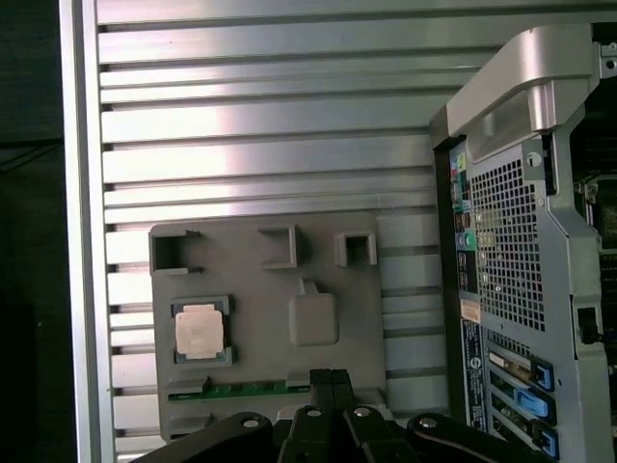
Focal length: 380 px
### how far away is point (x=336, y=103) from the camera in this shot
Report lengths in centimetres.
38

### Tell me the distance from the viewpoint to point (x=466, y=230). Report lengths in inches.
13

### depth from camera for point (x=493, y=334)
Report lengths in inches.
12

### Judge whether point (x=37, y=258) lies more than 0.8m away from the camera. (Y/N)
Y.

